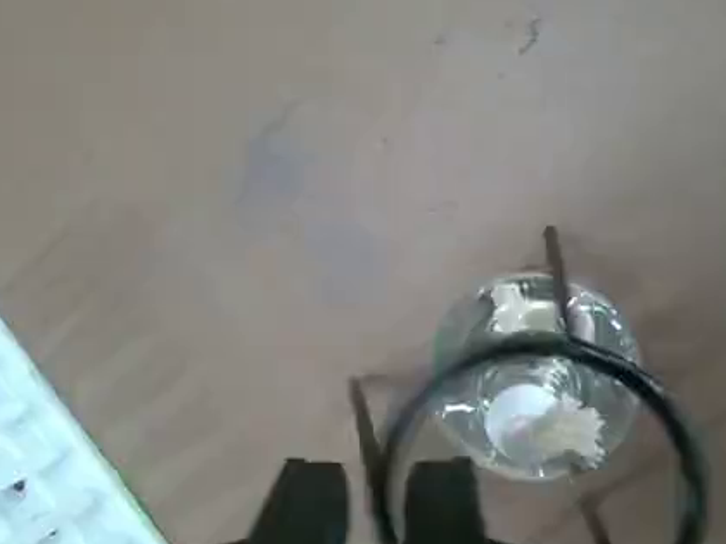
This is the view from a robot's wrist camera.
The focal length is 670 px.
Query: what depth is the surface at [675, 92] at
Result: ~25.3 cm
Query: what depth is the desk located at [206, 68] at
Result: ~30.5 cm
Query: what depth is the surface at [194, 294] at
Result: ~31.8 cm
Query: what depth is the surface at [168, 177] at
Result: ~31.5 cm
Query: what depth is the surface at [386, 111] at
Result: ~28.5 cm
